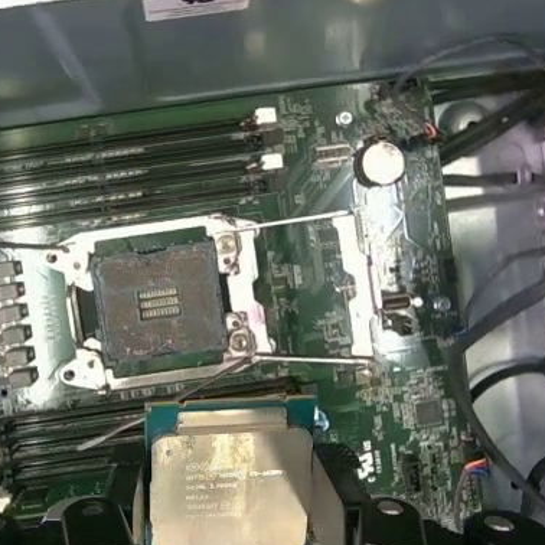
Would the open cpu socket make it through a 6.3 centimeters-wide passage?
No
